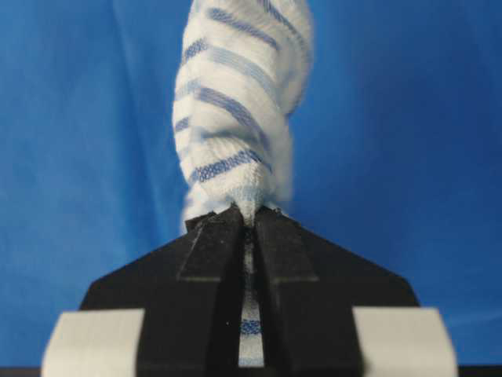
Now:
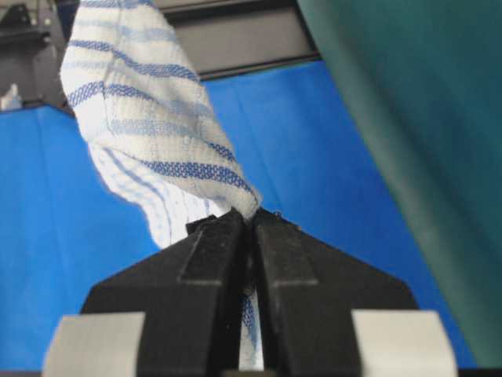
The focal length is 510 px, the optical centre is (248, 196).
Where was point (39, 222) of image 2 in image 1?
out of view
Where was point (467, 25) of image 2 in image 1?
out of view
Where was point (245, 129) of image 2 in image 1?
out of view
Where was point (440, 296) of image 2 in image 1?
out of view
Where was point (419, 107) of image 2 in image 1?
out of view
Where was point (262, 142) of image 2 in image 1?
out of view
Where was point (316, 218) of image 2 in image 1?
out of view
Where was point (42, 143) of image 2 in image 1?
out of view
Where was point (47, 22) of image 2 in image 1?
out of view
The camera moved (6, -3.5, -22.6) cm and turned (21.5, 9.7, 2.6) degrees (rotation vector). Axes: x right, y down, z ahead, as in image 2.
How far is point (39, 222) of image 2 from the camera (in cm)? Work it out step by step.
Same point in image 1: out of view, so can't triangulate
Depth ≈ 62.4 cm
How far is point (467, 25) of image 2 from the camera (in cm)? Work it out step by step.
Same point in image 1: out of view, so can't triangulate
Depth ≈ 51.8 cm
